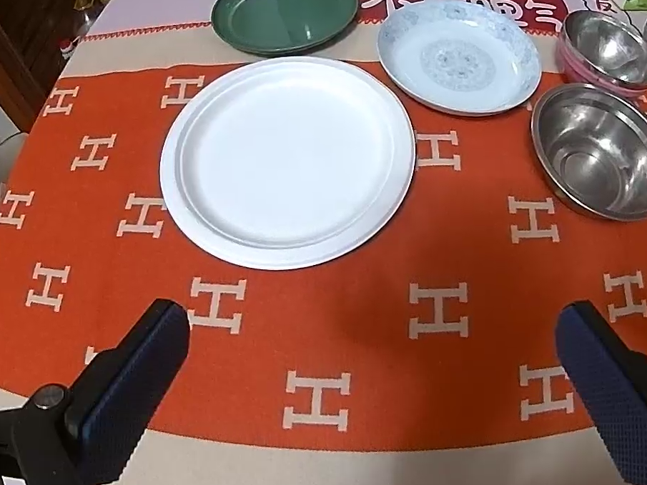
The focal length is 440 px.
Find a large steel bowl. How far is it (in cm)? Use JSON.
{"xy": [601, 151], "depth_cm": 40.6}
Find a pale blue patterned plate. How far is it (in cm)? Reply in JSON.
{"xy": [458, 58], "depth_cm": 46.7}
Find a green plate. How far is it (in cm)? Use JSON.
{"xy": [285, 11], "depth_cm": 51.0}
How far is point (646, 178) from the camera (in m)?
0.37
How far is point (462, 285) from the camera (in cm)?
33.8
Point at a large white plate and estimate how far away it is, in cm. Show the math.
Location: (289, 162)
Endpoints: (159, 168), (416, 159)
Size in the image = √((416 − 159)² + (168 − 159)²) = 257 px
Physical size ≈ 23.0 cm
Depth = focal length × physical size ÷ size in the image = 440 × 23.0 ÷ 257 = 39.4 cm
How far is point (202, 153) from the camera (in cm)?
39.2
